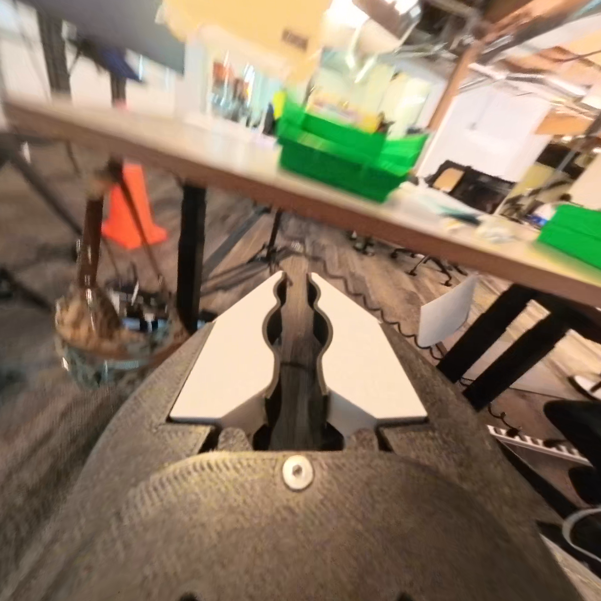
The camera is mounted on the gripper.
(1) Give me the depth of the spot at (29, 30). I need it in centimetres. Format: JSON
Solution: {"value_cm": 178.8}
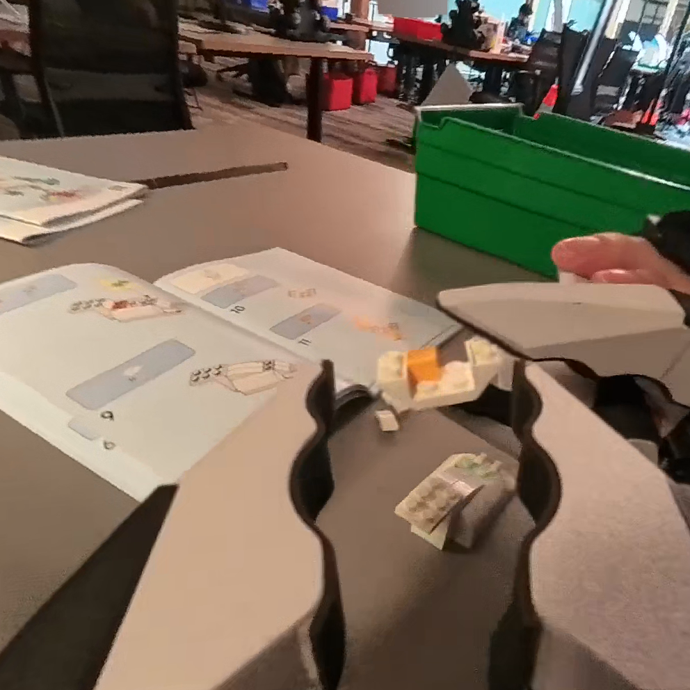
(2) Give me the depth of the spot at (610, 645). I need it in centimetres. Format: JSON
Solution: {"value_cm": 5.9}
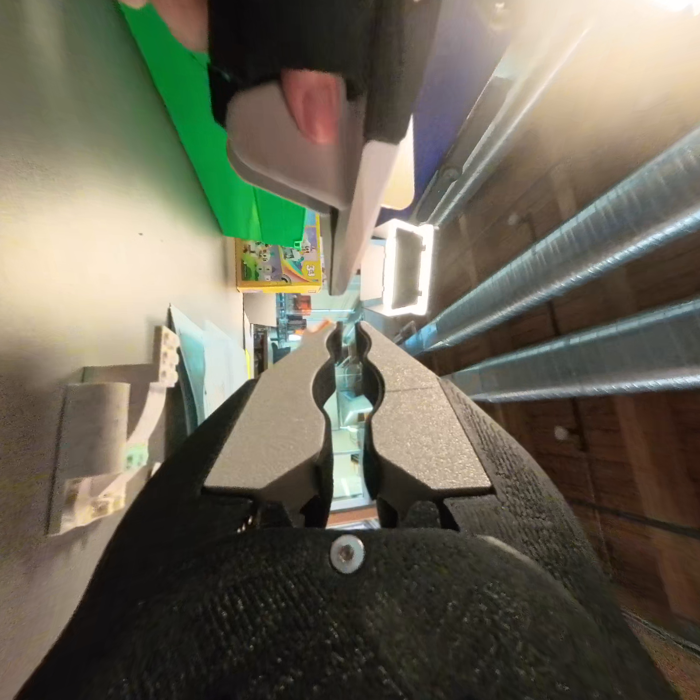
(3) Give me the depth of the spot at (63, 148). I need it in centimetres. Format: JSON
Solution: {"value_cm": 10.6}
